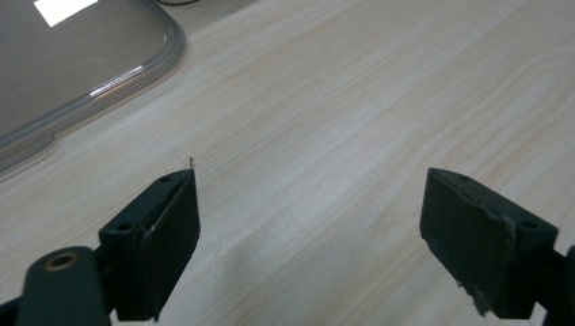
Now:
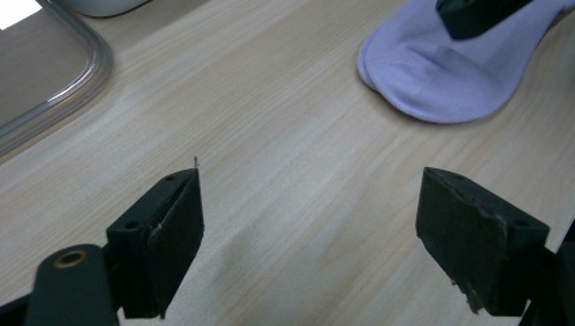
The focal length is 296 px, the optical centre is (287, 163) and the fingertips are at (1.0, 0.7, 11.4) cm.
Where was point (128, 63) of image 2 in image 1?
[197, 44]
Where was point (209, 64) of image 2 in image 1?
[271, 49]
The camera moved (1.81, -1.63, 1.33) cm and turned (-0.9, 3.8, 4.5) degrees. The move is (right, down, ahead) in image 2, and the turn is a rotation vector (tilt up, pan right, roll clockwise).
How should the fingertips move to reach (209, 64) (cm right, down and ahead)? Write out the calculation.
In image 1: (271, 49)
Lens distortion: small
Corrected for the turn = (271, 49) rotated by (0.9, -3.8, -4.5) degrees = (242, 45)
Parallax in x = 242 - 209 = 33 px
Pixels from centre = 242 - 287 = -45 px
Depth = (focal length * move right - pixels from centre * move ahead) / parallax = (296 * 1.81 - (-45) * 1.33) / 33 = (535.76 - (-59.85)) / 33 = 595.61 / 33 = 18.0 cm
Right of the camera = (x - centre x) * depth / focal length = (209 - 287) * 18.0 / 296 = -4.7 cm
Down from the camera = (y - centre y) * depth / focal length = (64 - 163) * 18.0 / 296 = -6.0 cm
From the fingertips = (right, down, depth) - fingertips = (-4.7, -6.0, 18.0) - (1.0, 0.7, 11.4) = (-5.7, -6.7, 6.6) cm
Between the fingers? no
